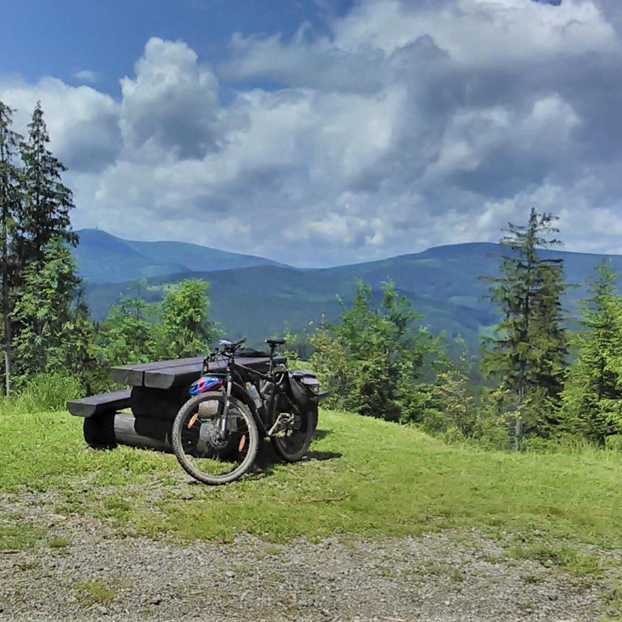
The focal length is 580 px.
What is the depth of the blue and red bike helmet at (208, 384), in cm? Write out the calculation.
Edges: (189, 390), (222, 380)
True size ≈ 34.7 cm
Size in pixels = √((222 − 189)² + (390 − 380)²) = 34 px
Depth = focal length × true size ÷ size in pixels = 580 × 34.7 ÷ 34 = 591.9 cm
